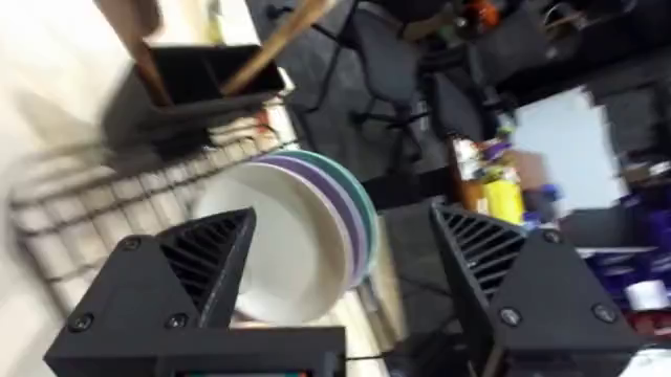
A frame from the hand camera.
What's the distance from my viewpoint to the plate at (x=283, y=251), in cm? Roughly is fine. Close to 38 cm.
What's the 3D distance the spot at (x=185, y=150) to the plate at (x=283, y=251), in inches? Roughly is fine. They're about 6 in apart.
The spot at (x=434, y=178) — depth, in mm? Roughly 1618 mm from the viewpoint.
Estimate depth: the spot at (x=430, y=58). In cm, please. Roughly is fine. 207 cm.
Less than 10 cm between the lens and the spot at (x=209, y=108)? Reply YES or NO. NO
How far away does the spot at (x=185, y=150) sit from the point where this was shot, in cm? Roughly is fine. Around 40 cm.
